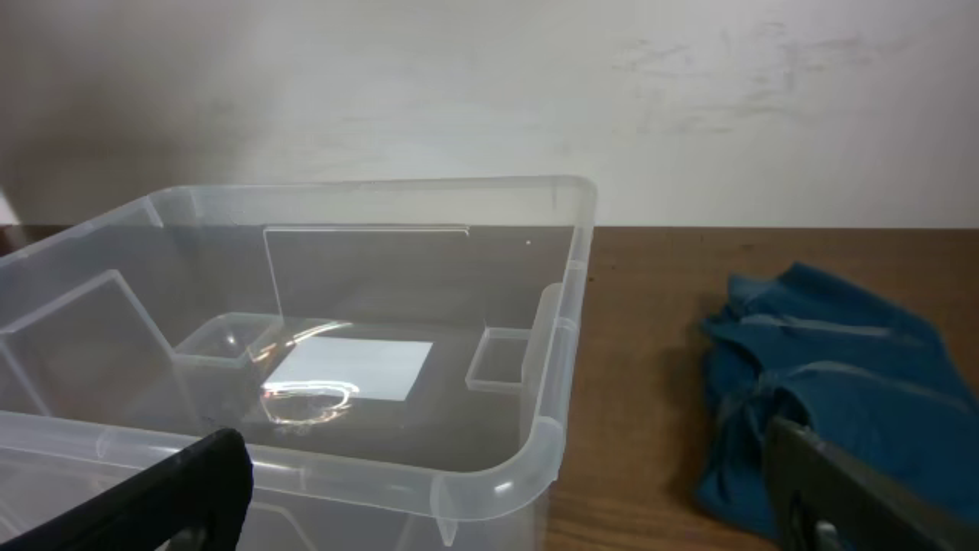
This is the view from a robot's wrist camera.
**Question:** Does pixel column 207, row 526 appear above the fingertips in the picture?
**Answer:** No.

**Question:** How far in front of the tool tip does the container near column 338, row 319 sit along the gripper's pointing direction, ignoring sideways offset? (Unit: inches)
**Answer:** Roughly 13.4 inches.

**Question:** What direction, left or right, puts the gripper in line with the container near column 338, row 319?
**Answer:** Left.

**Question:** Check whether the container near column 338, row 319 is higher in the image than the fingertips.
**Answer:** Yes.

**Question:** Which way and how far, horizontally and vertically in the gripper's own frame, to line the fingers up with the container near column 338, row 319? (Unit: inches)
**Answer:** Left by 5.6 inches, down by 6.5 inches.

